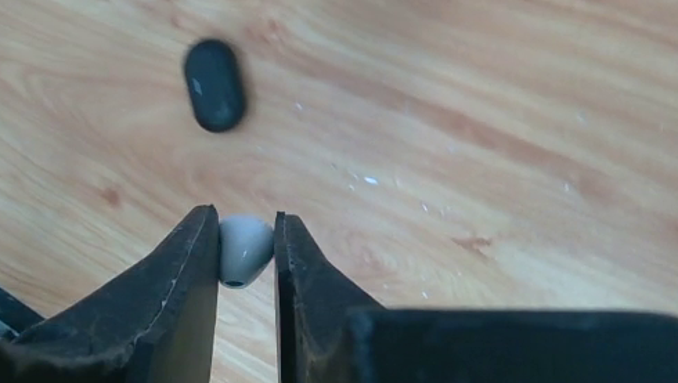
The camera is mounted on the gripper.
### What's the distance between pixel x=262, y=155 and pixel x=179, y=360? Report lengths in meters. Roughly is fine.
0.34 m

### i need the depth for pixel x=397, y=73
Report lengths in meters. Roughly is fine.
0.39 m

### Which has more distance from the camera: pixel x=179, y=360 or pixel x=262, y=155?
pixel x=262, y=155

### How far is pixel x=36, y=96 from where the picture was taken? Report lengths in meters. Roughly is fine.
0.45 m

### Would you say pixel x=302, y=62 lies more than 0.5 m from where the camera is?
no

